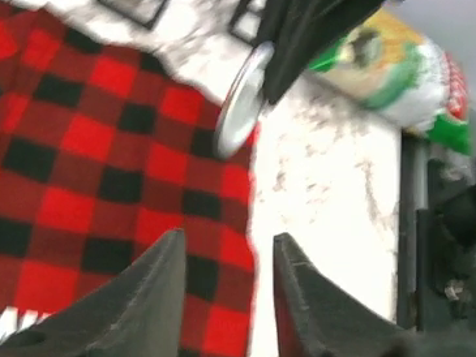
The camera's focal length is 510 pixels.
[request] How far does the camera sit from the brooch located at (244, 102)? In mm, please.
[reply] 200 mm.
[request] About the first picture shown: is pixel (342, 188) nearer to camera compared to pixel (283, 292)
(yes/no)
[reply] No.
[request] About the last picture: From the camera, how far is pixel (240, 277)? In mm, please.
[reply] 444 mm.
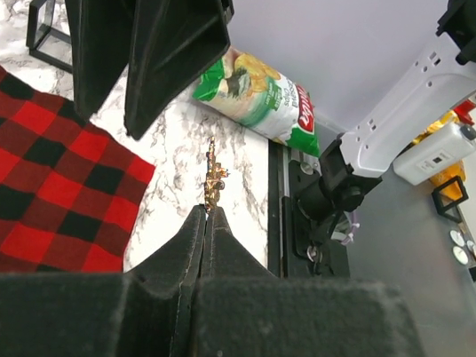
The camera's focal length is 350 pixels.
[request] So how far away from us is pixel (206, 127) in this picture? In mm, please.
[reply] 591 mm.
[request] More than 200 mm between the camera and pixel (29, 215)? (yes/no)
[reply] Yes.
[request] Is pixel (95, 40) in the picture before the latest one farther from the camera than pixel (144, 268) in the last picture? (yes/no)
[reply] Yes.
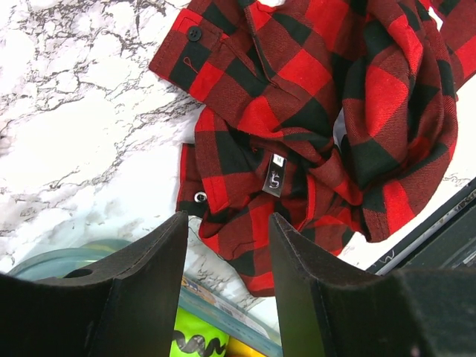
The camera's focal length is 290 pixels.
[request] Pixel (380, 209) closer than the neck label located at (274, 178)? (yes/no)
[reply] Yes.
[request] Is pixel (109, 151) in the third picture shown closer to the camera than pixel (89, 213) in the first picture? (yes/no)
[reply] Yes.
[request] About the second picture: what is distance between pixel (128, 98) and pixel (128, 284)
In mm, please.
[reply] 151 mm.
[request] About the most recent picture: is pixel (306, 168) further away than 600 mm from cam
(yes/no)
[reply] No.
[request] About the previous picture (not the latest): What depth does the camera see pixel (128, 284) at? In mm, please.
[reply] 37 mm.
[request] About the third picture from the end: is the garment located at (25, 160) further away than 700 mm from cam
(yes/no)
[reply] No.
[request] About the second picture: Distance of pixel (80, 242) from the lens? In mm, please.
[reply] 360 mm.
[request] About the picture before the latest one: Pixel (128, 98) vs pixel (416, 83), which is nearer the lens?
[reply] Pixel (128, 98).
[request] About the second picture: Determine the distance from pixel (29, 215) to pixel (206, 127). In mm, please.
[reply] 315 mm.
